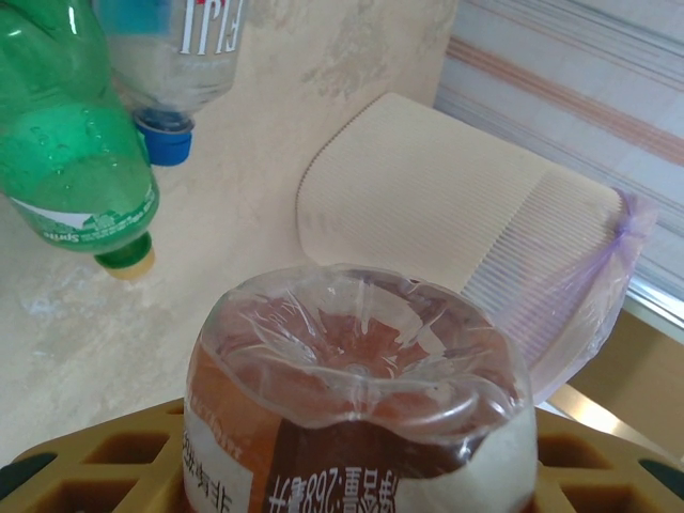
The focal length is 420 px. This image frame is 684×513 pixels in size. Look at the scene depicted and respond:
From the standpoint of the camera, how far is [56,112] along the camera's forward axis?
0.497 feet

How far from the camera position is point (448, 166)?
42.8cm

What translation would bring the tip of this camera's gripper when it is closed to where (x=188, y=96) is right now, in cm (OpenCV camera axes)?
(-7.2, -10.8, 10.3)

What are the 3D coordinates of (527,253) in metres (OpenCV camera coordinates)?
(0.169, 0.000, 0.376)

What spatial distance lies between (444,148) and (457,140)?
0.83 inches

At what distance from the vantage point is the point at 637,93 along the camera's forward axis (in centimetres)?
52.6

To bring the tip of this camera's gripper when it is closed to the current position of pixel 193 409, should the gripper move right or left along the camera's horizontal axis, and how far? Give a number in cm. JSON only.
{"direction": "left", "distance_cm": 2.1}

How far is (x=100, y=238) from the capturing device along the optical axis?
19.5 cm

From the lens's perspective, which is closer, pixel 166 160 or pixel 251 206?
pixel 166 160

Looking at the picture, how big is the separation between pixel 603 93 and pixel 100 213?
0.615 meters

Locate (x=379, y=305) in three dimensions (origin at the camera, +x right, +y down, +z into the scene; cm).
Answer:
(0.8, 1.0, 8.3)

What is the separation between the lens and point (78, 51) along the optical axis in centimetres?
14.7

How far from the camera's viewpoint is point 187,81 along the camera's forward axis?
190mm

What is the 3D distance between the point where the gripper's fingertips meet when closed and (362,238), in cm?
33.9

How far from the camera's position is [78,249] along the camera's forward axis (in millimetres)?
199

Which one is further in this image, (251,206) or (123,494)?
(251,206)

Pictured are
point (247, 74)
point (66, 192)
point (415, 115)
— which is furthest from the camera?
point (415, 115)

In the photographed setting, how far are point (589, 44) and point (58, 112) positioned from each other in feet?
1.946

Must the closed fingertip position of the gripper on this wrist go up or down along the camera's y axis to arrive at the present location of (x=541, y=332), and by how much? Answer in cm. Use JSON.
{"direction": "down", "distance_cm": 3.3}

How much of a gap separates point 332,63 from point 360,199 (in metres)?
0.128

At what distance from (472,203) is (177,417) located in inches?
14.62

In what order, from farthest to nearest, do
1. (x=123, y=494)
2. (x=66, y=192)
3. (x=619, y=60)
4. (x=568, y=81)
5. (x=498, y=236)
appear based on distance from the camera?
1. (x=568, y=81)
2. (x=619, y=60)
3. (x=498, y=236)
4. (x=66, y=192)
5. (x=123, y=494)

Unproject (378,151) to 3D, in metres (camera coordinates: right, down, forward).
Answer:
(0.041, -0.108, 0.442)

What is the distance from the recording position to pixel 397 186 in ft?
1.381

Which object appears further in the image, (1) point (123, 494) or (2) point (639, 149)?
(2) point (639, 149)

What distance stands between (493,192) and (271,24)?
9.86 inches

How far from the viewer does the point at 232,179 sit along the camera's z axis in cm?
34.9
